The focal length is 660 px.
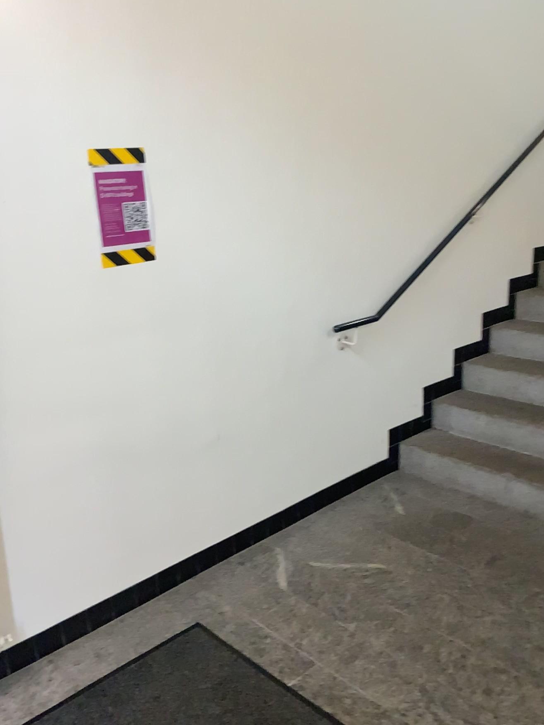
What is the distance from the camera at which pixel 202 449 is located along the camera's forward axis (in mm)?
2608

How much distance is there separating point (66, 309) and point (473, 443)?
7.29ft

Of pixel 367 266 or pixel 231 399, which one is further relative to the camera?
pixel 367 266

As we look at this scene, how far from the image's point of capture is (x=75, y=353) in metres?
2.15

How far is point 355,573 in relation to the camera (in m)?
2.64

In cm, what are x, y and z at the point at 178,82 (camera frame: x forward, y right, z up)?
(225, -32, 95)

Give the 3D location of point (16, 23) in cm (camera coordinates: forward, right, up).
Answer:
(186, -72, 95)

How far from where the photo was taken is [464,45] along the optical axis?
3.38m

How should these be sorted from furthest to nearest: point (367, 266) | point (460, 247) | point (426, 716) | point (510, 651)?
point (460, 247)
point (367, 266)
point (510, 651)
point (426, 716)

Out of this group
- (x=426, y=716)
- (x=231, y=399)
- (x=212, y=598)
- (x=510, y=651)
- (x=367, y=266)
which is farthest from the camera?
(x=367, y=266)

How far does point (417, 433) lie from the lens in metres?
3.58

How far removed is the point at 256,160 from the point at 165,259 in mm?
562

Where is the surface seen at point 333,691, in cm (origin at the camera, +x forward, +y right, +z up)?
(201, 19, -100)

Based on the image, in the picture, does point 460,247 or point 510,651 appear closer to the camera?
point 510,651

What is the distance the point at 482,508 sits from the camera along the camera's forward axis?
10.2 feet

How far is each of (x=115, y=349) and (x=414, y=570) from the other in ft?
4.79

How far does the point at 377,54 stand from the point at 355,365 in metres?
1.40

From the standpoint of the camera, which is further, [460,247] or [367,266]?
[460,247]

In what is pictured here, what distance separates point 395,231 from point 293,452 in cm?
119

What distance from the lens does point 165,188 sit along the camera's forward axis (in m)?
2.29

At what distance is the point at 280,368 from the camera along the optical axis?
9.30 ft

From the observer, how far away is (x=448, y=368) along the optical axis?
3831 mm

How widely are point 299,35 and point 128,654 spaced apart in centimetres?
237
